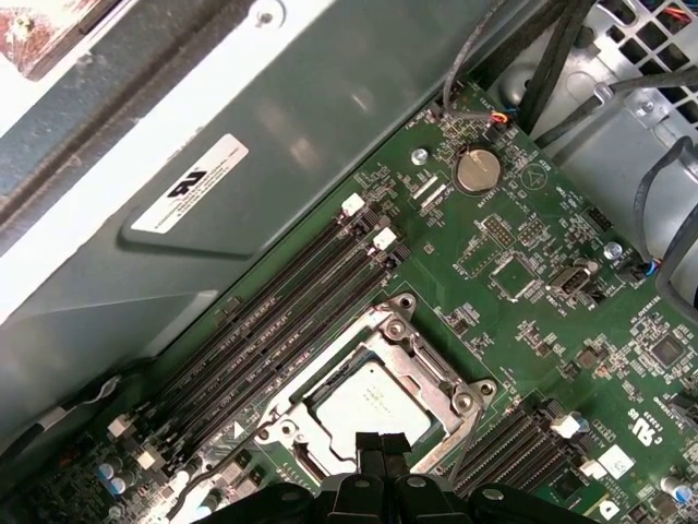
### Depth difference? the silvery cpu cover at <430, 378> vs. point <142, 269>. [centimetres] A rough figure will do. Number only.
8

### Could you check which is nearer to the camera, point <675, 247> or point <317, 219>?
point <675, 247>

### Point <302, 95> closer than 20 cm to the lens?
yep

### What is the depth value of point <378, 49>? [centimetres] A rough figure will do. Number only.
12

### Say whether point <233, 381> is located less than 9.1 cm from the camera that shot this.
nope

